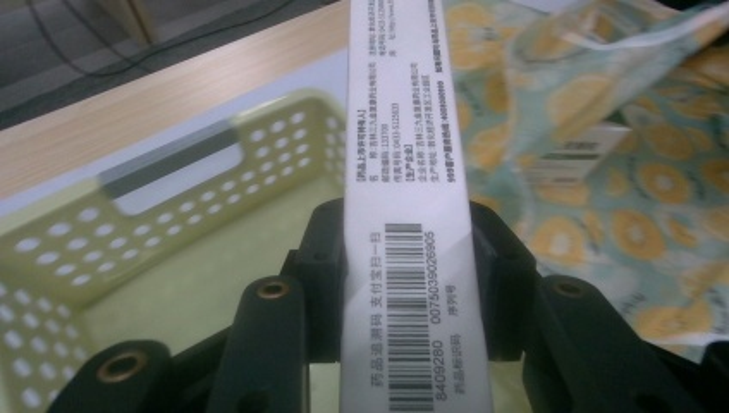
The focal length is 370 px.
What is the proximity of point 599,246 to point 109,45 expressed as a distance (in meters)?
1.602

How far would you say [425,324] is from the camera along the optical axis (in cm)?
7.8

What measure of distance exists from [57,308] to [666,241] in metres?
0.440

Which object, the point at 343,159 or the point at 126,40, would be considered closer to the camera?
the point at 343,159

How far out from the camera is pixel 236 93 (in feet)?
1.255

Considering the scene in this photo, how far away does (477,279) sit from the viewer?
82mm

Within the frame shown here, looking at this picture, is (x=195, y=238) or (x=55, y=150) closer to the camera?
(x=195, y=238)

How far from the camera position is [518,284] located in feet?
0.248

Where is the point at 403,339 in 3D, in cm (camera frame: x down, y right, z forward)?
(2.7, 0.8, 7.6)

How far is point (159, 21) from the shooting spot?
1404 millimetres

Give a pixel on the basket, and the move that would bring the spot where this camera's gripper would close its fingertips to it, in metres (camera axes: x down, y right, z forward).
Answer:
(129, 250), offset (0.021, -0.162, 0.127)

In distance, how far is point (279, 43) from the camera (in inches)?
17.05

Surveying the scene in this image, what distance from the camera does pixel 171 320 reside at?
245 millimetres

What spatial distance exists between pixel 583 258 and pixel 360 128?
0.881ft

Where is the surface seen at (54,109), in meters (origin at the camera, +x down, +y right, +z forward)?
(-0.304, -0.968, 1.153)

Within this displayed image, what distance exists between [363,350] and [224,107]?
33.1 cm

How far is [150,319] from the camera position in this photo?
245mm

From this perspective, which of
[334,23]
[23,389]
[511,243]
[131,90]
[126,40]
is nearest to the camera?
[511,243]
